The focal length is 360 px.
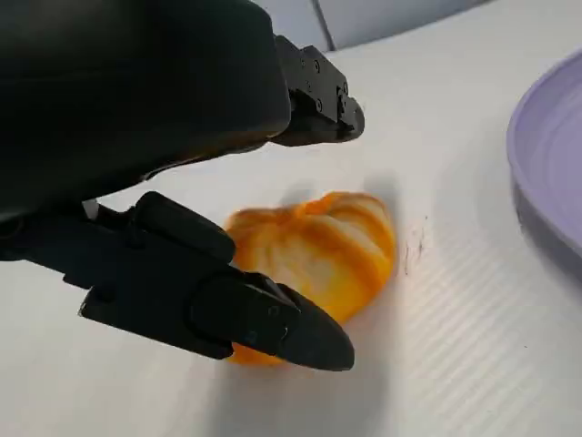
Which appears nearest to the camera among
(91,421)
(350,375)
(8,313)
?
(350,375)

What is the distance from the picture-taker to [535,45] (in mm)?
260

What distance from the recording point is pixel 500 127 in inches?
8.48

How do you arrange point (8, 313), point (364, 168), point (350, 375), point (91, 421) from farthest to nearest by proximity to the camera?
point (8, 313) > point (364, 168) > point (91, 421) > point (350, 375)

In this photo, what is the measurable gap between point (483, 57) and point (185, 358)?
11.87 inches

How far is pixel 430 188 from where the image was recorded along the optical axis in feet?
0.662

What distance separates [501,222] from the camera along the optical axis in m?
0.169

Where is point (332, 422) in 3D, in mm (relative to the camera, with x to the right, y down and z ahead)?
(14, 79, 137)

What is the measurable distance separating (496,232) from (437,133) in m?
0.092

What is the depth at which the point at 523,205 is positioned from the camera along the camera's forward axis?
17.0cm

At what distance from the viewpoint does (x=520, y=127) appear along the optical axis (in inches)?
7.01

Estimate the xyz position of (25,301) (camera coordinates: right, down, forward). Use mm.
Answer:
(-230, 70, 301)

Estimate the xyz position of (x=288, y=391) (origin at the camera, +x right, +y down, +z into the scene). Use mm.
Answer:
(-3, 74, 154)

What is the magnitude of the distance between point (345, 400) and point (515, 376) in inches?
2.44

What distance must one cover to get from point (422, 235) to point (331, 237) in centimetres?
5.9

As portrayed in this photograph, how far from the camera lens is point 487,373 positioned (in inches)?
5.00

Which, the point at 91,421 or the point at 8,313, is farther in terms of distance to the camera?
the point at 8,313

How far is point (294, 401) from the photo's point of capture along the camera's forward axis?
0.150 metres

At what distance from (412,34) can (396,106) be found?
154 millimetres

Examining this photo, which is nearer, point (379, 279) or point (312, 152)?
point (379, 279)

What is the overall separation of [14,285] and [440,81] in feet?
1.379

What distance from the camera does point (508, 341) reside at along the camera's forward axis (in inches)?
5.17

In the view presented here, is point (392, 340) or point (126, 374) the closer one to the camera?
point (392, 340)
